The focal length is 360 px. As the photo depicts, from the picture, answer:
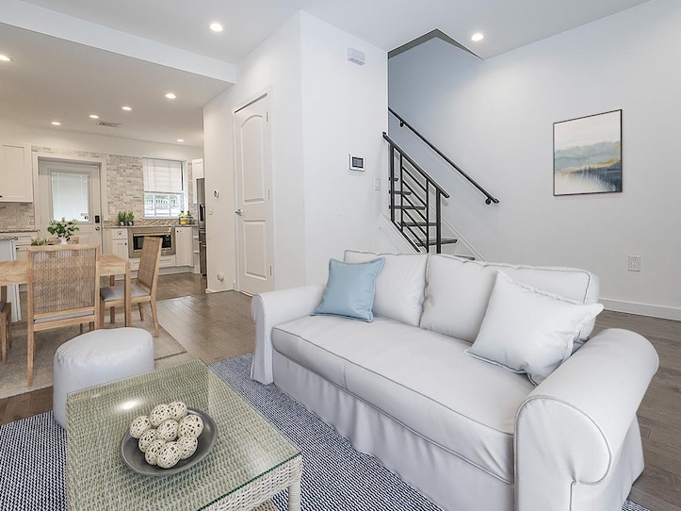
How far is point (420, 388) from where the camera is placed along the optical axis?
131cm

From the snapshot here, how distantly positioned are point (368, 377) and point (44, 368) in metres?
2.39

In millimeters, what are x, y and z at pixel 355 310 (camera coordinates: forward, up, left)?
(2071, -307, -92)

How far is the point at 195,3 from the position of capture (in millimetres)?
3102

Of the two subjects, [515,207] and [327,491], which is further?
[515,207]

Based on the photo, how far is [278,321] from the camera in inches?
84.8

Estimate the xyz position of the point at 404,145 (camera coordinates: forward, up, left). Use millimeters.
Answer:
(5270, 1682, -979)

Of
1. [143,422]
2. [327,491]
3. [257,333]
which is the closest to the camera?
[143,422]

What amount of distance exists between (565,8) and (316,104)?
253 cm

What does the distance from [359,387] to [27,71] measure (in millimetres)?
4977

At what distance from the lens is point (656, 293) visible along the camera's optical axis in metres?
3.26

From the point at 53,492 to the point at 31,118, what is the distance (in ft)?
21.2

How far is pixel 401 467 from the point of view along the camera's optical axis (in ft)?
4.62

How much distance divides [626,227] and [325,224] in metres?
2.96

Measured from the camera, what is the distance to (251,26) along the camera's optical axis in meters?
3.50

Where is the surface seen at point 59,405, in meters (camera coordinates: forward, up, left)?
(1.82, -0.71, 1.35)

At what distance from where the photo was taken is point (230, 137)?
15.1 feet

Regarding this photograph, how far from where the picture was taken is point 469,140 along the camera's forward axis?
174 inches

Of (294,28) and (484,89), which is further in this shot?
(484,89)

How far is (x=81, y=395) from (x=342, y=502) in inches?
41.3

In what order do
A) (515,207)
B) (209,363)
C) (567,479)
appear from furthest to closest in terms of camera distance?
(515,207)
(209,363)
(567,479)

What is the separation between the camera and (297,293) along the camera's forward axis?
227 centimetres

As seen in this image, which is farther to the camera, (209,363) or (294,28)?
(294,28)
